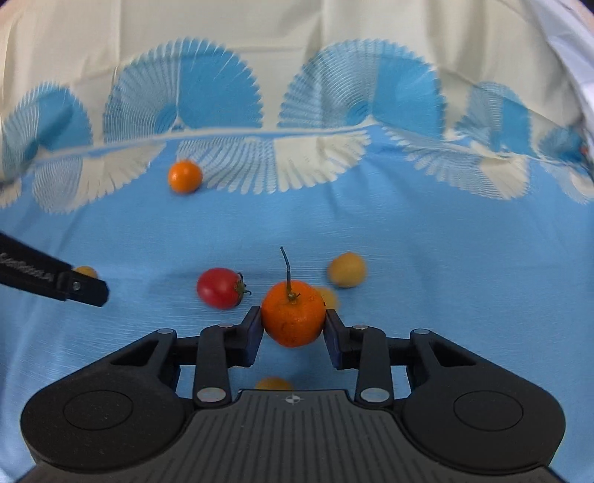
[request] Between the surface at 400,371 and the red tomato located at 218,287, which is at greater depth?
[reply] From the camera's viewpoint, the farther of the surface at 400,371 and the red tomato located at 218,287 is the red tomato located at 218,287.
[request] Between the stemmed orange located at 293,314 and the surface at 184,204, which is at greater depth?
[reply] From the camera's viewpoint, the farther of the stemmed orange located at 293,314 and the surface at 184,204 is the surface at 184,204.
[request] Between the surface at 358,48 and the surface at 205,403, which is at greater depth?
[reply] From the camera's viewpoint, the farther of the surface at 358,48 and the surface at 205,403 is the surface at 358,48.
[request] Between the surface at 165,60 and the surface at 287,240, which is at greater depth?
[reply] From the camera's viewpoint, the farther of the surface at 165,60 and the surface at 287,240 is the surface at 165,60.
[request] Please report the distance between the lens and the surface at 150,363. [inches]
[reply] The range from the camera to the surface at 150,363 is 2.6 inches.
